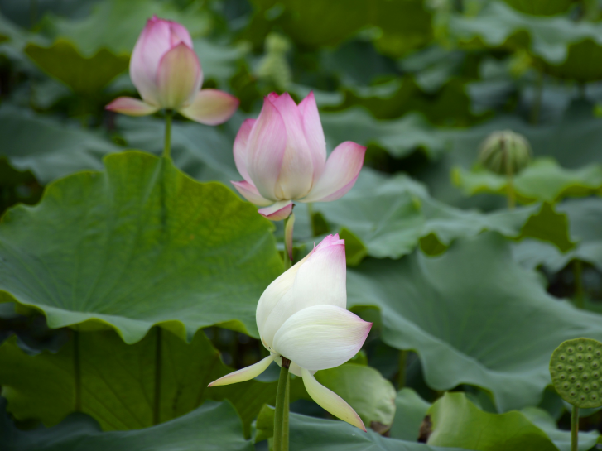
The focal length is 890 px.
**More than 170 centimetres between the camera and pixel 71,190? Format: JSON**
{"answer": false}

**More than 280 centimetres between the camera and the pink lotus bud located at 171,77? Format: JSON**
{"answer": false}

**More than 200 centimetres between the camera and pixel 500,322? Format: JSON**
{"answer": false}

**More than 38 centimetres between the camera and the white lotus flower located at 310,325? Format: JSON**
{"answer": true}

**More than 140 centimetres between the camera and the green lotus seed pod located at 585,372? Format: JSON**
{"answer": false}

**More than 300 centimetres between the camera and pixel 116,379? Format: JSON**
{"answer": false}

